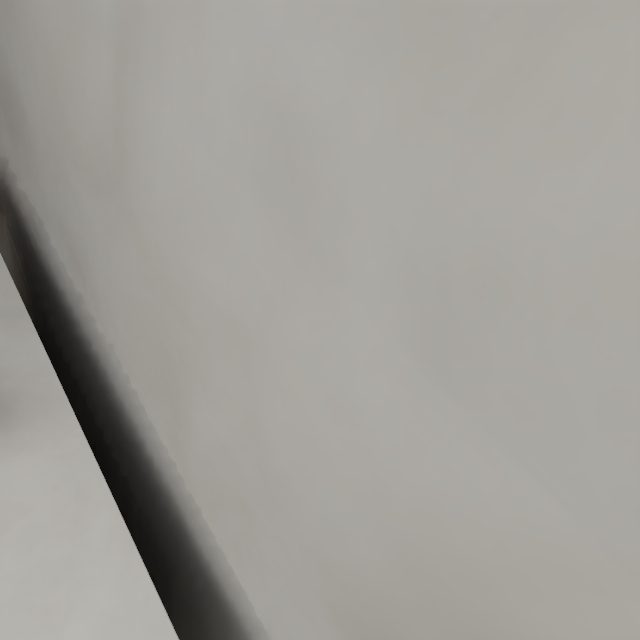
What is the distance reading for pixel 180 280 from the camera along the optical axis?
1.387 ft

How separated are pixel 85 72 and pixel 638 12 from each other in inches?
22.90

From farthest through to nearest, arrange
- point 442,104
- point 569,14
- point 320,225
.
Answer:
point 320,225
point 442,104
point 569,14

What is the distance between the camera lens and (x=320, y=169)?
0.23 m

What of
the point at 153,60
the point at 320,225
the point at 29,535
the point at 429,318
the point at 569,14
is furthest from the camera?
the point at 29,535

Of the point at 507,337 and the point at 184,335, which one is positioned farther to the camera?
the point at 184,335

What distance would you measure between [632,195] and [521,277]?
4.8 centimetres

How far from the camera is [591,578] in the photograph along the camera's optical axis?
17.7 centimetres

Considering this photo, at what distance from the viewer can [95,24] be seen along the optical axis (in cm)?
39.9

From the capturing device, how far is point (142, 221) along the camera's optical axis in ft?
1.49

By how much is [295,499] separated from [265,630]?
355 millimetres

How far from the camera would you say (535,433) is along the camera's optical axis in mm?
178

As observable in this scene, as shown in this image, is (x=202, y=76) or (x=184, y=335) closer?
(x=202, y=76)

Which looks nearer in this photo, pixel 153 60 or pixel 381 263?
pixel 381 263

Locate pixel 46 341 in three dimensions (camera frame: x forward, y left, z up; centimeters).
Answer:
(157.7, 125.1, -9.8)

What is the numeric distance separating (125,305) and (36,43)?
444 millimetres

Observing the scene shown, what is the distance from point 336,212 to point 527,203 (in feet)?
0.37

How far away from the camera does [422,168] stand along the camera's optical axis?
0.596ft

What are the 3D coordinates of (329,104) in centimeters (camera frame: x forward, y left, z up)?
(21.1, -0.6, 13.2)

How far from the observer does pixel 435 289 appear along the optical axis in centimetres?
19.5

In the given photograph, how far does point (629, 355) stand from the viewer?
14.3cm

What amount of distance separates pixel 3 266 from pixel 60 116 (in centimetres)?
51.0

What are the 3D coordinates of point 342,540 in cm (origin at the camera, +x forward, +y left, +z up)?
(32.7, -2.1, -20.9)
